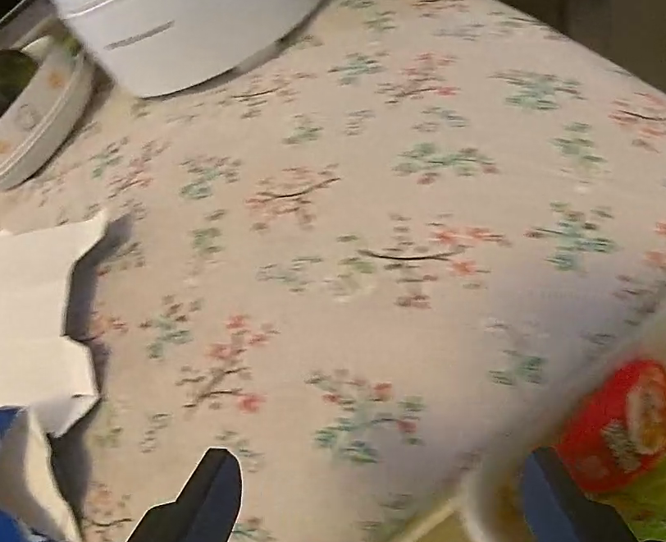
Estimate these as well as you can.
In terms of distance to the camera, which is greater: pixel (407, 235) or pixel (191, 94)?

Pixel (191, 94).

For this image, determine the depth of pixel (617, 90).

0.253 meters.

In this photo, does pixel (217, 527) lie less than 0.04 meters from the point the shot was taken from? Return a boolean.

False

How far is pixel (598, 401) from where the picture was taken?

0.248 meters.

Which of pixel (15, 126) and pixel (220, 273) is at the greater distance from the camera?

Pixel (15, 126).

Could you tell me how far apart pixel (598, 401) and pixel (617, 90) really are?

0.184 meters.

